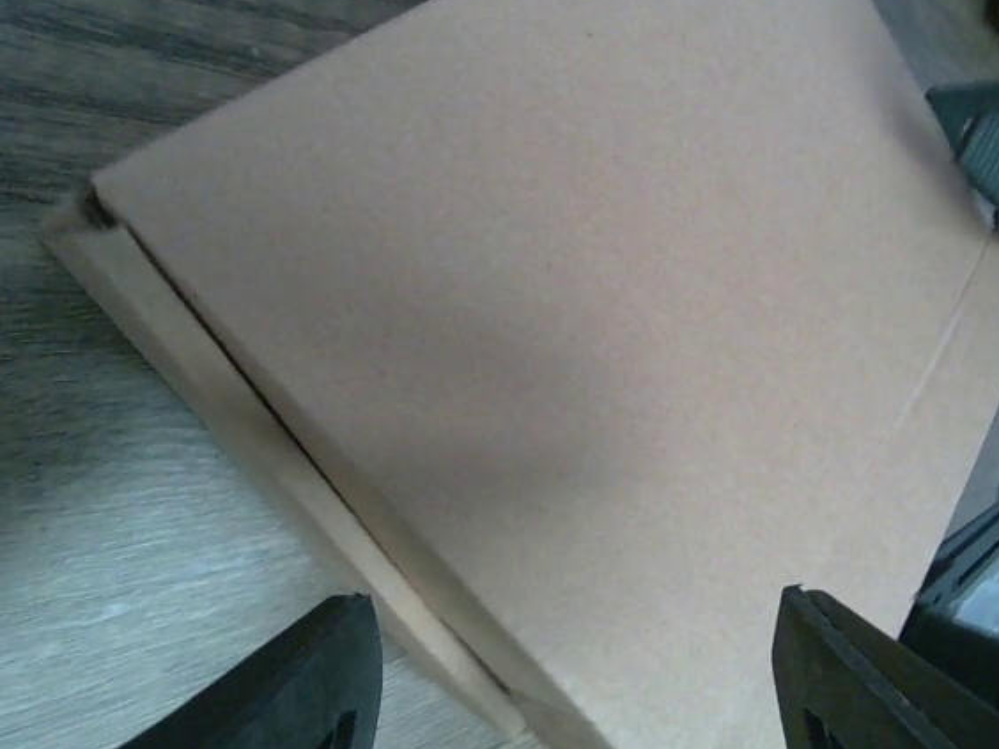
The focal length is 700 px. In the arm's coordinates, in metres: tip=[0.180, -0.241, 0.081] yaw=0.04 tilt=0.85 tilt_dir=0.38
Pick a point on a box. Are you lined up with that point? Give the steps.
Box: pixel (615, 293)
Where the gripper would land, going straight down: (494, 590)
Gap right in the image ≈ 0.036 m
Gap up in the image ≈ 0.044 m
Image right, in the arm's axes = (cos(yaw), sin(yaw)) = (cos(0.04), sin(0.04)) = (0.999, 0.040)
Image up, in the arm's axes = (-sin(yaw), cos(yaw)) = (-0.040, 0.999)
Move = gap right · image right + gap up · image up = 0.036 · (0.999, 0.040) + 0.044 · (-0.040, 0.999) = (0.034, 0.045) m
Target = tip + move = (0.180, -0.241) + (0.034, 0.045) = (0.214, -0.196) m
Distance to move = √(0.034² + 0.045²) = 0.056 m
Lined up (within 0.02 m)? 0.056 ≥ 0.02, so no
